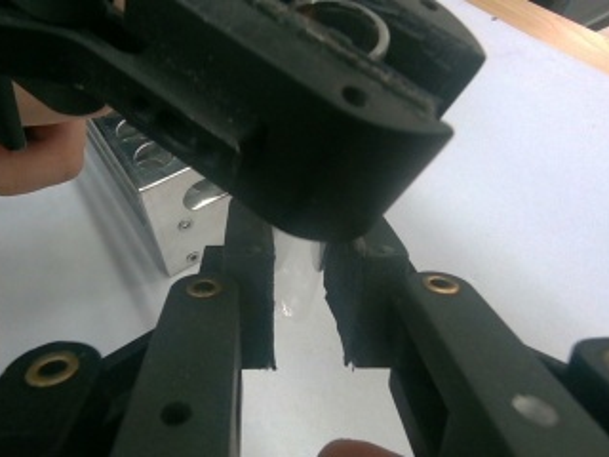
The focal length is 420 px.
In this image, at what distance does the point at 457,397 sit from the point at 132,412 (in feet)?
0.16

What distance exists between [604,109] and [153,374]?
404 millimetres

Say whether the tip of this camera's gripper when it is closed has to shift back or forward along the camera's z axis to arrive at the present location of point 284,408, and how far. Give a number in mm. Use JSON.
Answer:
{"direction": "forward", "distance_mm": 84}

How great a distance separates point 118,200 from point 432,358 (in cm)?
24.3

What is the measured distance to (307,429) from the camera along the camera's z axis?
0.19 m

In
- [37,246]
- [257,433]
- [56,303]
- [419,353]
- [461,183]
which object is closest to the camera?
[419,353]

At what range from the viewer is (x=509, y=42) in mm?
403

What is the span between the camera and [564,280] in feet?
0.82

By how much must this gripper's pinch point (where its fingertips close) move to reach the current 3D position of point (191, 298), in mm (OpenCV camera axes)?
(-21, 7, -32)

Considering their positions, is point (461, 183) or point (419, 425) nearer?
point (419, 425)

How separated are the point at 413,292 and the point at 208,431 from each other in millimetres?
50

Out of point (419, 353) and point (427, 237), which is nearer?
point (419, 353)

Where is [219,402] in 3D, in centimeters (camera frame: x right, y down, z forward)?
(-1.2, 2.5, 5.8)

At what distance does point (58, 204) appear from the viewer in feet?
0.85

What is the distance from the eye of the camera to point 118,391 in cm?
7.3

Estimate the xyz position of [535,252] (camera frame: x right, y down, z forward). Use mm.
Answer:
(138, 14, 260)

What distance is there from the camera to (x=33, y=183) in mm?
110

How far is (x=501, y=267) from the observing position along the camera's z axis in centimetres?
25.2

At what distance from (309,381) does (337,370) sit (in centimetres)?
1.6

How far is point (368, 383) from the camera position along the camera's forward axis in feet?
0.68

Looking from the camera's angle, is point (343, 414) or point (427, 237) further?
point (427, 237)

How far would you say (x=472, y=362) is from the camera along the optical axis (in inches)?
2.67

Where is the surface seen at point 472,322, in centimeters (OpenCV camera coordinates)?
(3.0, 1.7, 7.8)

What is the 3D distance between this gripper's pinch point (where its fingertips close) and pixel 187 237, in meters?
0.12

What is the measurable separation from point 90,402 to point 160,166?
141 mm

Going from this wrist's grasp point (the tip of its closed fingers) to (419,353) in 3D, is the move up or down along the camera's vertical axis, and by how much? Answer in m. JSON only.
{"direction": "down", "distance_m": 0.017}

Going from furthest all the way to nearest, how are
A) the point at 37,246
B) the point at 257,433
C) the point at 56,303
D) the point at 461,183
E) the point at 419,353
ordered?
1. the point at 461,183
2. the point at 37,246
3. the point at 56,303
4. the point at 257,433
5. the point at 419,353
